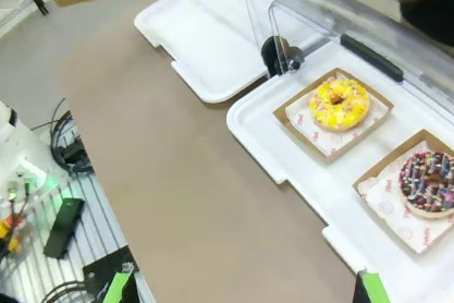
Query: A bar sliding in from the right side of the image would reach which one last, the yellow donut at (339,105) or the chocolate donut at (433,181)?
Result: The yellow donut.
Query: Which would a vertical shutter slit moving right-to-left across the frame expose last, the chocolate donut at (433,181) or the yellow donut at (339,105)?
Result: The yellow donut.
